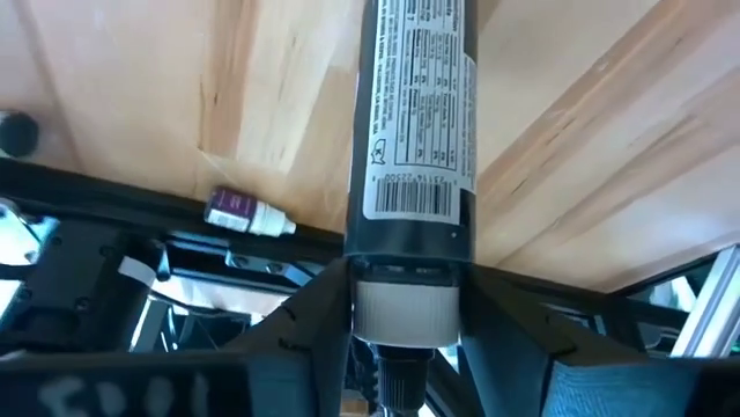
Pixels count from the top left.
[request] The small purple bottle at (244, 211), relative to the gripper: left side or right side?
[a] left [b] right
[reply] a
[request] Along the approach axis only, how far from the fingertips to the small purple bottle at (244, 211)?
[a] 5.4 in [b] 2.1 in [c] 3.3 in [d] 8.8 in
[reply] c
